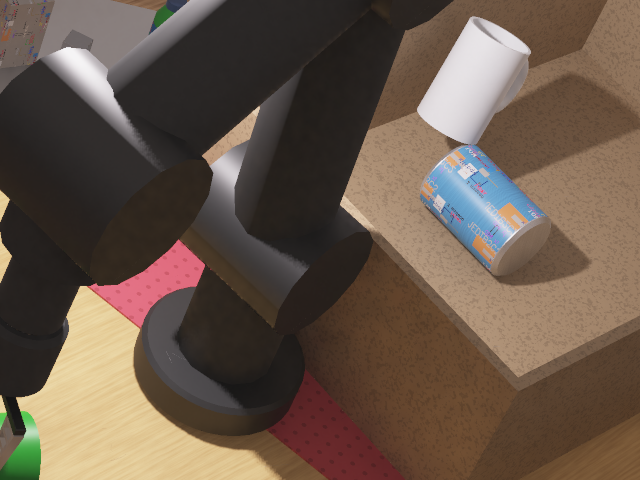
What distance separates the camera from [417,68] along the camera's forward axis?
86.63 inches

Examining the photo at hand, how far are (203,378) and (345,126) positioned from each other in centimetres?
30.8

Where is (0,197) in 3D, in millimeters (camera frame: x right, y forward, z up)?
(-281, 2009, 37)

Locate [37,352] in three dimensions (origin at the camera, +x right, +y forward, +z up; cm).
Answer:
(-19.4, 157.3, -7.7)

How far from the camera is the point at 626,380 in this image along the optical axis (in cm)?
197.2

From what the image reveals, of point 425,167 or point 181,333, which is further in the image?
point 425,167

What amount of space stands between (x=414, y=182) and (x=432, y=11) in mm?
611

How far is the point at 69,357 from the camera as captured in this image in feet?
6.247

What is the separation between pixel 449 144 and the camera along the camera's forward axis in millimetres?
2249

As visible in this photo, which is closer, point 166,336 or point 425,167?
point 166,336

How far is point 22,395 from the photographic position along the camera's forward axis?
1.599 meters

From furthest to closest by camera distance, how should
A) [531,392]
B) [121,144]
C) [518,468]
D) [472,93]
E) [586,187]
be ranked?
[586,187] > [472,93] > [518,468] > [531,392] > [121,144]

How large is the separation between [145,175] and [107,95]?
0.070 meters

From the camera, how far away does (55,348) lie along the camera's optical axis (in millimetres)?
1583

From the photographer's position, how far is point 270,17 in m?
1.507

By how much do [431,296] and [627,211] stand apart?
48.4 cm

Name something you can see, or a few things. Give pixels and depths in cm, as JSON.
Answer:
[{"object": "can", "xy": [485, 209], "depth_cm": 209.9}]

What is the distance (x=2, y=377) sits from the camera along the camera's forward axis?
5.196 ft
